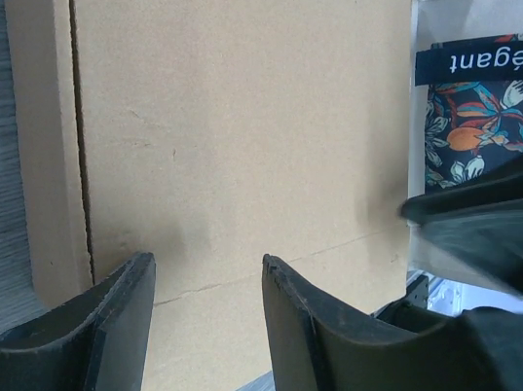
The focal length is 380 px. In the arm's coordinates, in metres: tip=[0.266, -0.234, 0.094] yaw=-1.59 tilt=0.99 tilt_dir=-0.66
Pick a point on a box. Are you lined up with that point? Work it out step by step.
Box: at (210, 124)
Spot straight below the gripper: (178, 252)
Gap right in the image ≈ 0.017 m
Gap up in the image ≈ 0.054 m
Image right, in the arm's axes = (cos(yaw), sin(yaw)) = (cos(-1.59), sin(-1.59)) = (-0.019, -1.000)
Image up, in the arm's axes = (-sin(yaw), cos(yaw)) = (1.000, -0.019)
Move = gap right · image right + gap up · image up = 0.017 · (-0.019, -1.000) + 0.054 · (1.000, -0.019) = (0.054, -0.018) m
Target = tip + move = (0.266, -0.234) + (0.054, -0.018) = (0.320, -0.252) m
Distance to move = √(0.054² + (-0.018)²) = 0.057 m
Lined up (within 0.02 m)? 0.057 ≥ 0.02, so no
